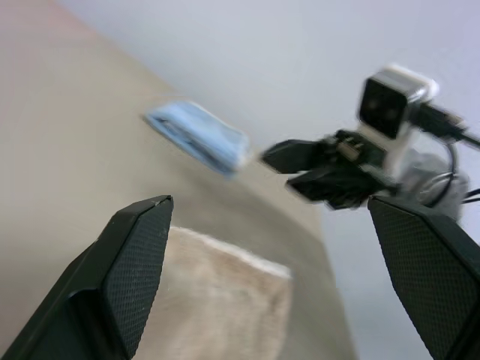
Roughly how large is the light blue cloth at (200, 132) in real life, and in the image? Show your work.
Physical span ≈ 15.9 cm
Opposite edges: (161, 107), (243, 161)
Span in the image = √((243 − 161)² + (161 − 107)²) = 98 px
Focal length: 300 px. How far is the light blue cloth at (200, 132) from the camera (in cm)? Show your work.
Depth = focal length × physical span ÷ span in the image = 300 × 15.9 ÷ 98 = 48.7 cm
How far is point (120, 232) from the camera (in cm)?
7.0
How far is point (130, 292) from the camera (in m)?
0.068
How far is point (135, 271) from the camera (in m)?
0.071
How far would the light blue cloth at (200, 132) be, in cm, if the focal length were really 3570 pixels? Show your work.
Depth = focal length × physical span ÷ span in the image = 3570 × 15.9 ÷ 98 = 579.2 cm
